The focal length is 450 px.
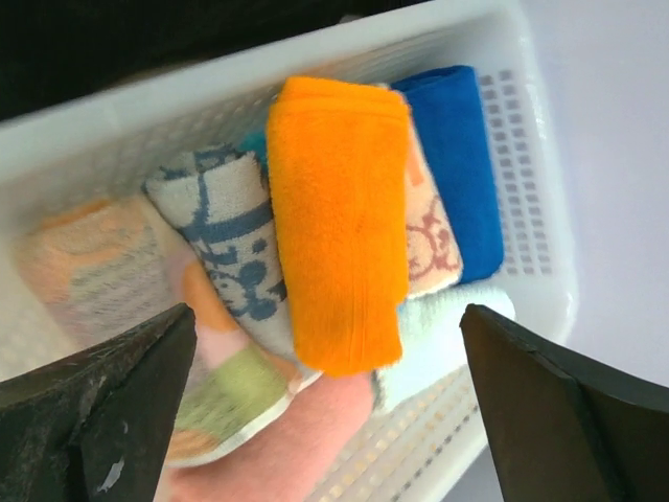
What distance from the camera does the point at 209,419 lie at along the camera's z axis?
8.30 inches

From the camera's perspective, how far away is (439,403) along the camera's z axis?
0.312 metres

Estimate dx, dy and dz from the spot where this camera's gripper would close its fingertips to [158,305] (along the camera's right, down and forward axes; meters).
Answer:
(-0.077, 0.003, 0.053)

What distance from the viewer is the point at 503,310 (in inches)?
12.65

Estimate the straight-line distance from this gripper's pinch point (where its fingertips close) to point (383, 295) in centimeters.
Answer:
7.3

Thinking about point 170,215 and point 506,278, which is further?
point 506,278

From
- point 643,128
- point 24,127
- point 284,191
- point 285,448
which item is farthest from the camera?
point 643,128

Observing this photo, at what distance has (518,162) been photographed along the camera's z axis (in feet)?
1.092

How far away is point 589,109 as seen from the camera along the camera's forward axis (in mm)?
296

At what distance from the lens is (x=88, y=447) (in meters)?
0.085

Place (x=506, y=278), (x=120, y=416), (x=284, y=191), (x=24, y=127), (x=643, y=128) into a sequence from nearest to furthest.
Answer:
1. (x=120, y=416)
2. (x=24, y=127)
3. (x=284, y=191)
4. (x=643, y=128)
5. (x=506, y=278)

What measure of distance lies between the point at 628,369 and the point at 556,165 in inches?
7.16

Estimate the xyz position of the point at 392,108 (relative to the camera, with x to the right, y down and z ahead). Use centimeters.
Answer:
(2.6, -6.4, 20.4)

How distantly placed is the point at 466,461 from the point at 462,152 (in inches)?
8.01

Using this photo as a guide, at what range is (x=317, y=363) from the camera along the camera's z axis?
0.705 feet

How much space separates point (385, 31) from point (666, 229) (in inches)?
9.03

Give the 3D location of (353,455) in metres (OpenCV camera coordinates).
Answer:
(0.013, 0.131, 0.287)

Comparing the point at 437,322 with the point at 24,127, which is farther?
the point at 437,322

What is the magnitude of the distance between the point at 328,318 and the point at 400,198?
69 mm

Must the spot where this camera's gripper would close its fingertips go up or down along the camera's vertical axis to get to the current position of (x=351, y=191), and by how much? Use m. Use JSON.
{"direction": "up", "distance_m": 0.048}

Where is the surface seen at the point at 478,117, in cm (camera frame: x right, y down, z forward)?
(9.8, -9.1, 30.5)

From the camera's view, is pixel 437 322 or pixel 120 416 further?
pixel 437 322

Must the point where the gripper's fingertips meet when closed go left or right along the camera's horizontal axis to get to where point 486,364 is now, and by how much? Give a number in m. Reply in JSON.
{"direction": "right", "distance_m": 0.044}

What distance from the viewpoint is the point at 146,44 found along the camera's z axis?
0.184m

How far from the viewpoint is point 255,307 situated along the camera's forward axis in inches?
8.90

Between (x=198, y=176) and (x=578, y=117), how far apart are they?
0.842 ft

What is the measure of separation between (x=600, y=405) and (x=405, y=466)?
236 millimetres
